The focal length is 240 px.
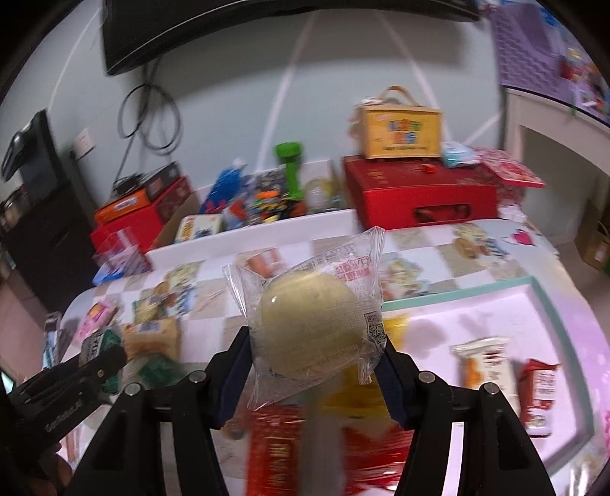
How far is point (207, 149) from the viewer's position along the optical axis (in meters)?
0.55

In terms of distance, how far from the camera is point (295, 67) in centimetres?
41.9

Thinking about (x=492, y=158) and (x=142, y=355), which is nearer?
(x=142, y=355)

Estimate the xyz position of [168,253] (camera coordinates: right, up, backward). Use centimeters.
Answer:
(-26.6, 3.0, -38.9)

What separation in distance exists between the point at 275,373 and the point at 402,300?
166mm

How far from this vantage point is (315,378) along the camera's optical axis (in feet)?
0.35

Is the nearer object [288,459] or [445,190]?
[288,459]

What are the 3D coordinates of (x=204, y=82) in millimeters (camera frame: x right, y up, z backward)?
(-269, 486, -421)

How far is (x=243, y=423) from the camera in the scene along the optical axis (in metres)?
0.18

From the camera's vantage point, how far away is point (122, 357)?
13.7 cm

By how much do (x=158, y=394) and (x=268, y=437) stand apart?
5.75 inches

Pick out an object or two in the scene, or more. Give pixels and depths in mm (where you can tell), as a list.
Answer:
- red box (423, 191): 395 mm
- teal-rimmed tray (458, 292): 220 mm
- yellow handled box (400, 132): 452 mm
- cream packet (486, 363): 157 mm
- red packet (286, 450): 156 mm
- clear wrapper (311, 321)

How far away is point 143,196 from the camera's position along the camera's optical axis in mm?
437

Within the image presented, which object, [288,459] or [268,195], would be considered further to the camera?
[268,195]

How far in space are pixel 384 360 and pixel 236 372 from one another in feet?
0.20

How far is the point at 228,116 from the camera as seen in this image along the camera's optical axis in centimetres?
49.7

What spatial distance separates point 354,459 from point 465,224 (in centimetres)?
39.5

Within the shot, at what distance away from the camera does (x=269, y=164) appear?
0.60m
